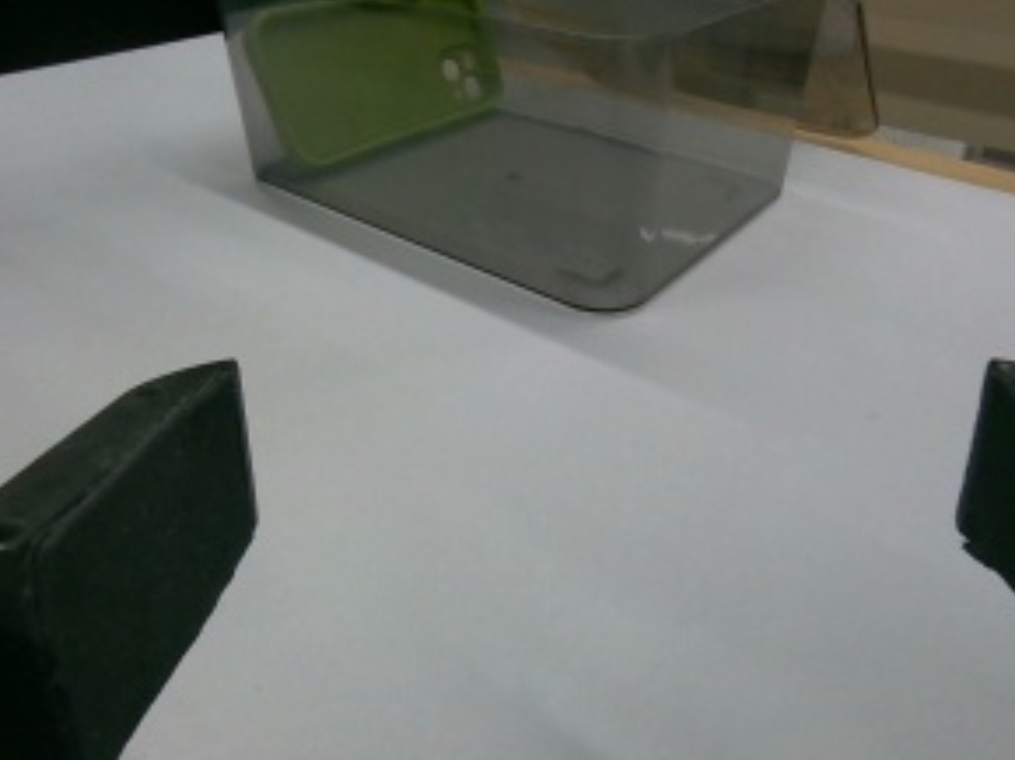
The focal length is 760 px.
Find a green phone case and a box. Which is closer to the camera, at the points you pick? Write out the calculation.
Green phone case: pixel (372, 64), depth ≈ 28.8 cm
Box: pixel (530, 96), depth ≈ 24.8 cm
Comparison: 24.8 < 28.8
Closer: box
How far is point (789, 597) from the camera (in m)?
0.180
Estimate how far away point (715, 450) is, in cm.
22.2
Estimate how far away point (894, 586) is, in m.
0.183
